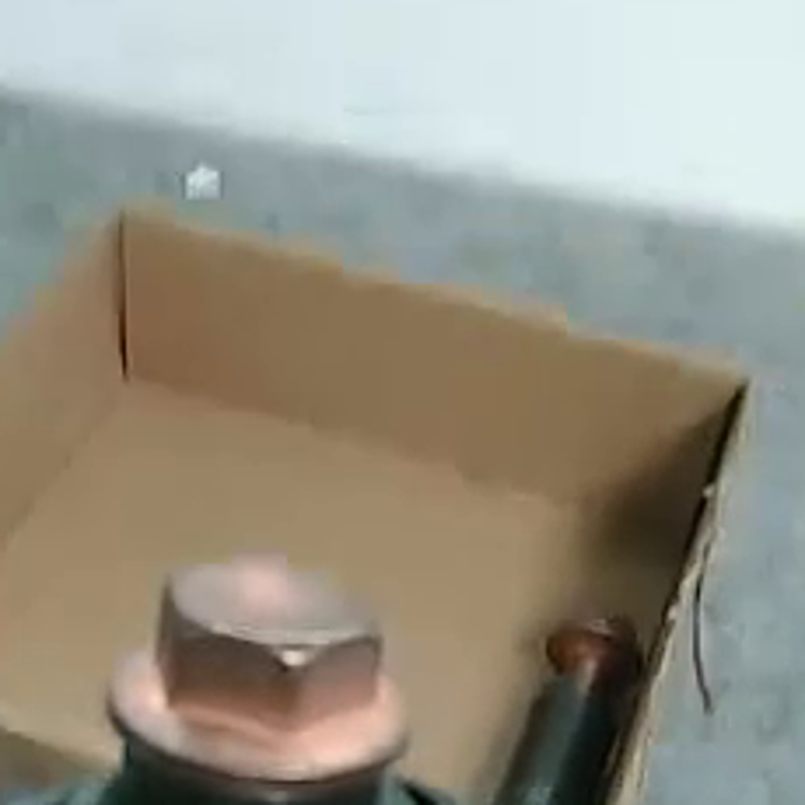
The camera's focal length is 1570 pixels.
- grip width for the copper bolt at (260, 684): 2 cm
